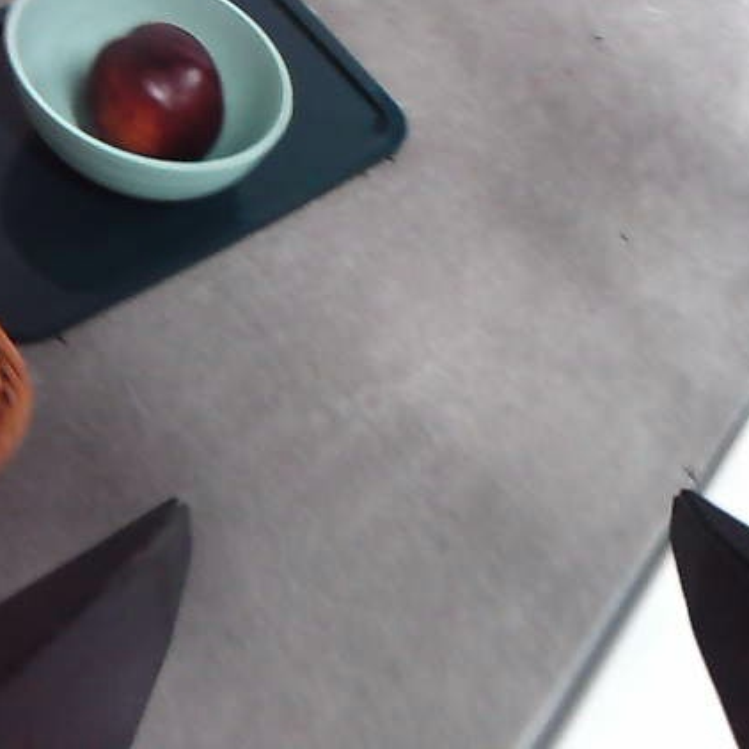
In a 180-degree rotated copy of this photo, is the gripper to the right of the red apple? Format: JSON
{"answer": "no"}
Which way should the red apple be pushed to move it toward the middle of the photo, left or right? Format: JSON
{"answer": "right"}
